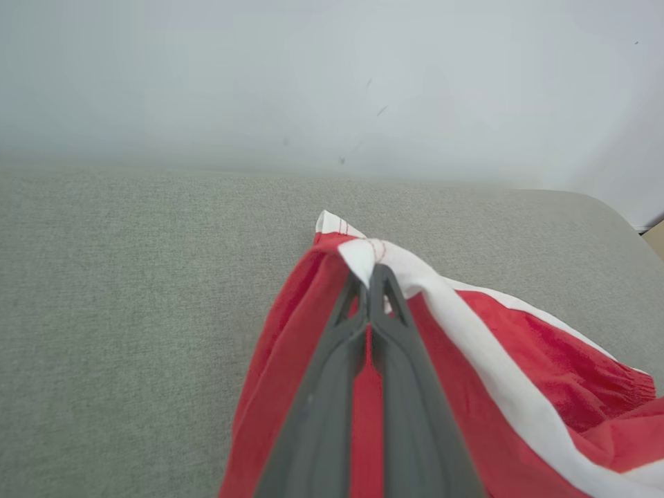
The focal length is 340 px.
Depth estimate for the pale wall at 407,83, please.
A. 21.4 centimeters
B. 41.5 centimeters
B. 41.5 centimeters
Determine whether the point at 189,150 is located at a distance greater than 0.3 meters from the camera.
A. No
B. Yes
B. Yes
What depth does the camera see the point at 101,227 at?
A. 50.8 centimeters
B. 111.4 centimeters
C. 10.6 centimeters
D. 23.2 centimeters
D. 23.2 centimeters
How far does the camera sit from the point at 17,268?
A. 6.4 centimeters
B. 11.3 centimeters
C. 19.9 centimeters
C. 19.9 centimeters
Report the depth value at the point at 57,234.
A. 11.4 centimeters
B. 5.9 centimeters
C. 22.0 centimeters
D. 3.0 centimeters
C. 22.0 centimeters
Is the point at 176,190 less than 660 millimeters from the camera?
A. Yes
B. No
A. Yes
